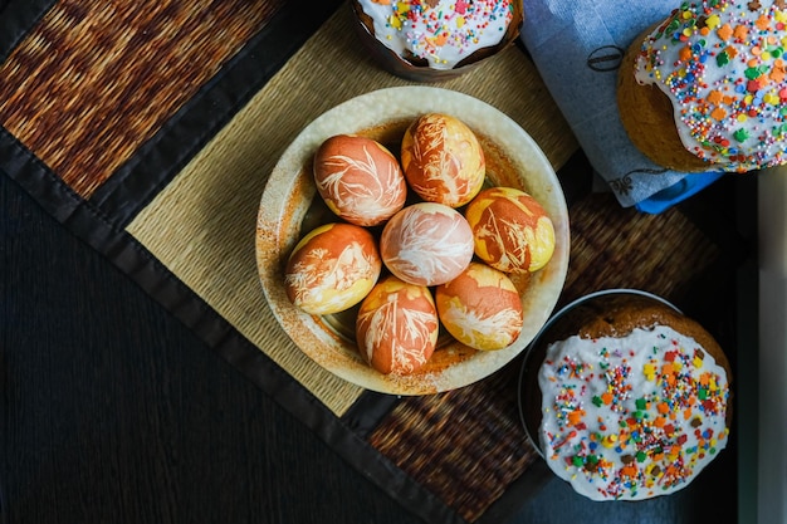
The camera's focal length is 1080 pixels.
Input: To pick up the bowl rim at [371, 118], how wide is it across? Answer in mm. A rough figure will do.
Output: 192 millimeters.
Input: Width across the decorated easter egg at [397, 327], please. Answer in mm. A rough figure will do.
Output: 49 millimeters.
